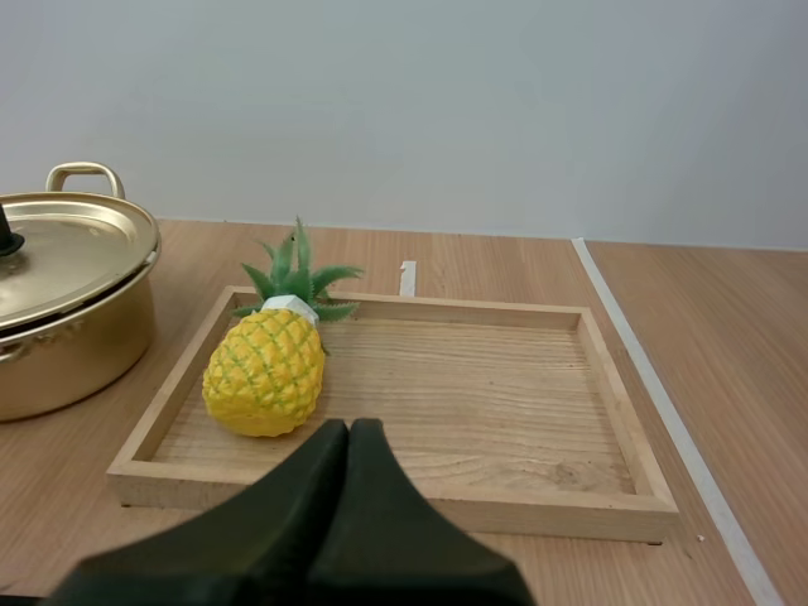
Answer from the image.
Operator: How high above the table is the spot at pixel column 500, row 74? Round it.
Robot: about 15 centimeters
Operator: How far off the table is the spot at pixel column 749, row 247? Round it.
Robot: about 0 centimeters
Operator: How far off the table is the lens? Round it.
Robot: about 22 centimeters
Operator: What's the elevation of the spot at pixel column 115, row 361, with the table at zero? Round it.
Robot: about 2 centimeters
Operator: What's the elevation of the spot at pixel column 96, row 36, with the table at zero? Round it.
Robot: about 16 centimeters
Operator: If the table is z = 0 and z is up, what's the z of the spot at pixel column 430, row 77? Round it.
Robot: about 14 centimeters
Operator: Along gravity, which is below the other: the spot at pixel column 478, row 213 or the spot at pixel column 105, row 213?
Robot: the spot at pixel column 478, row 213
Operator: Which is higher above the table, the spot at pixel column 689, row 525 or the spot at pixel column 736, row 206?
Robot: the spot at pixel column 736, row 206
